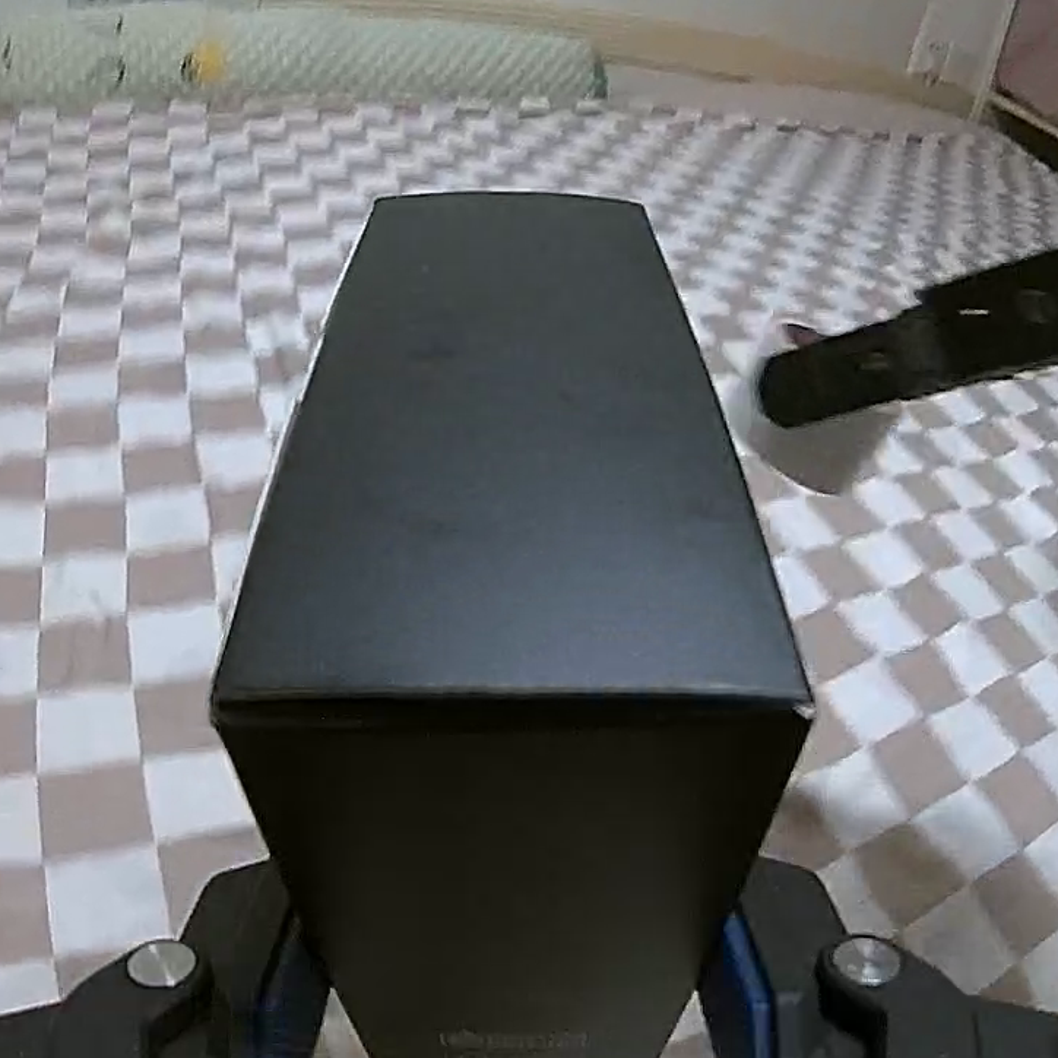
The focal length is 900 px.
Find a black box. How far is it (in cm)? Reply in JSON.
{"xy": [516, 706], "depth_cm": 5.9}
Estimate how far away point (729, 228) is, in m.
0.788
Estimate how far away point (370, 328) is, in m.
0.096
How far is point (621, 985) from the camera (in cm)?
9.0
